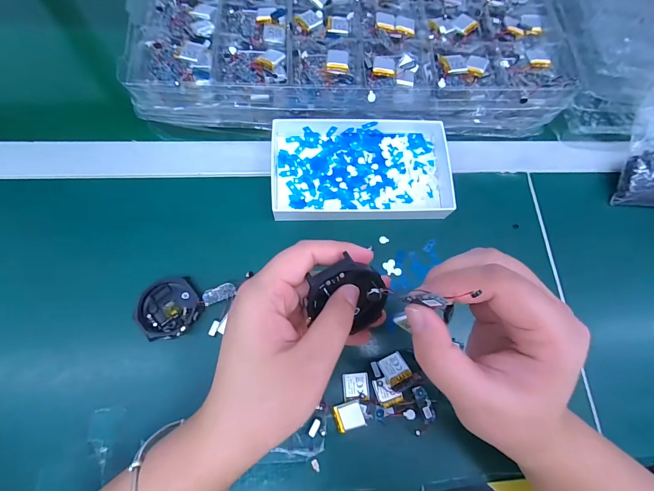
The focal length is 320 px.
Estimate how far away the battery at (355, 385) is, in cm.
26.8
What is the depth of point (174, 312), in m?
0.27
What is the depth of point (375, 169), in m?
0.32
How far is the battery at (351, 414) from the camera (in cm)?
26.1
